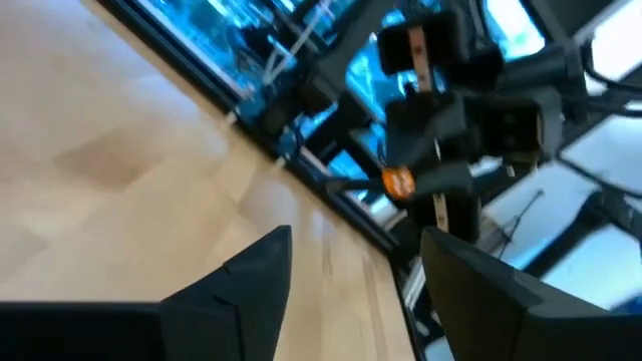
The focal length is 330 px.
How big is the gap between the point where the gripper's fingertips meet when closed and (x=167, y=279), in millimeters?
196

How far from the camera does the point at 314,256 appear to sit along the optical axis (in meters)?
0.460

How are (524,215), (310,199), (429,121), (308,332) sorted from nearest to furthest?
(429,121)
(308,332)
(310,199)
(524,215)

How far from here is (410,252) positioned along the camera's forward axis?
2.251ft

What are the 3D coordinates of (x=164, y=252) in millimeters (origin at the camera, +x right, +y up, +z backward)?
(-130, -55, -262)

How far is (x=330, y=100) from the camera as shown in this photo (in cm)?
52.5

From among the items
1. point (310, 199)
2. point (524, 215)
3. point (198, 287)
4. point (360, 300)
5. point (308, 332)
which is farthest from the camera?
point (524, 215)

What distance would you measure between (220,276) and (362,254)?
564mm

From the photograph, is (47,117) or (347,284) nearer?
(47,117)

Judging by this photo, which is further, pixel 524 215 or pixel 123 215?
pixel 524 215

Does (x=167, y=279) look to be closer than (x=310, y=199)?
Yes

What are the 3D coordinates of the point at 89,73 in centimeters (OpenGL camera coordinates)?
(-24.6, 11.6, -33.7)

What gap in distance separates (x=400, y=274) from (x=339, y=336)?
1.067 ft

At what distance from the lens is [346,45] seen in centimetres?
51.2

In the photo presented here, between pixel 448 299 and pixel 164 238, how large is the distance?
25.0 cm

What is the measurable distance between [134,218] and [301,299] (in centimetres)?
19.3

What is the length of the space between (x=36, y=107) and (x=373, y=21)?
445mm

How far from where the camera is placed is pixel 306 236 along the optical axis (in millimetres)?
481

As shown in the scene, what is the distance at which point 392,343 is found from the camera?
46.4cm

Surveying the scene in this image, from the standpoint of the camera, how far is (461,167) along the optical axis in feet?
0.837

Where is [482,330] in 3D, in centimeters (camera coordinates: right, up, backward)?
(3.5, -3.3, -7.2)

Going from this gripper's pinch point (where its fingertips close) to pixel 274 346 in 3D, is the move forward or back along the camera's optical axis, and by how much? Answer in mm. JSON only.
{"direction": "back", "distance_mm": 23}

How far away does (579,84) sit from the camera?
1.004 feet

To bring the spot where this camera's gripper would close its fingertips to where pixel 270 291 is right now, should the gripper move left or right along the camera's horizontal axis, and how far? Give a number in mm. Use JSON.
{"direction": "left", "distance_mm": 23}

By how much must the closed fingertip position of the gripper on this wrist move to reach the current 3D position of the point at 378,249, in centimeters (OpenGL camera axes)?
(10.7, -12.0, -58.5)

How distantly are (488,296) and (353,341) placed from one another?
0.360 m

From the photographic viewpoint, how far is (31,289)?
6.92 inches
